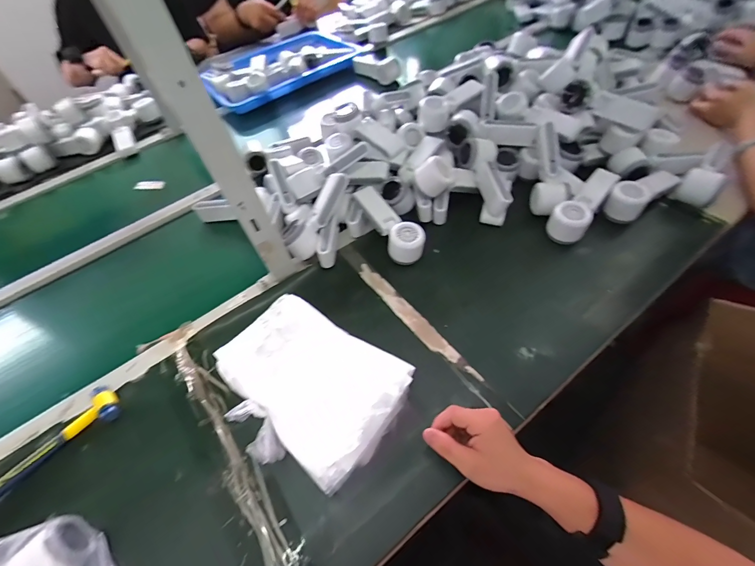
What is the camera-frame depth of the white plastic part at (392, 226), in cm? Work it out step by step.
Edges: (366, 186), (414, 263)
Actual size parallel to the image plane: about 16.4 cm
Apparent size = sqrt((414 - 366)^2 + (263 - 186)^2) = 91 px
Focal length: about 340 px
Distance from the camera = focal length * actual size / apparent size = 340 * 16.4 / 91 = 61.3 cm
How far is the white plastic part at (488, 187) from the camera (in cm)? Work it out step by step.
Edges: (471, 138), (500, 226)
Actual size parallel to the image plane: about 17.2 cm
Apparent size = sqrt((500 - 471)^2 + (226 - 138)^2) = 93 px
Distance from the camera = focal length * actual size / apparent size = 340 * 17.2 / 93 = 62.9 cm
